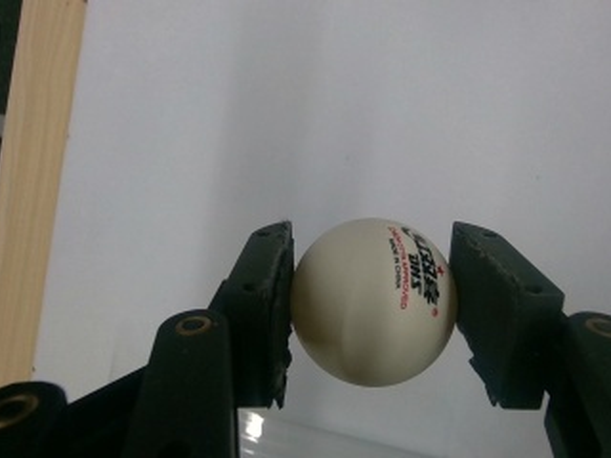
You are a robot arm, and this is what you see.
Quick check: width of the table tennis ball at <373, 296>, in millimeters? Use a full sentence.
To grasp the table tennis ball at <373, 296>, the gripper must open about 33 millimeters.

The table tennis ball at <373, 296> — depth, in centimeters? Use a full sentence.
The table tennis ball at <373, 296> lies at roughly 7.5 centimeters from the camera.

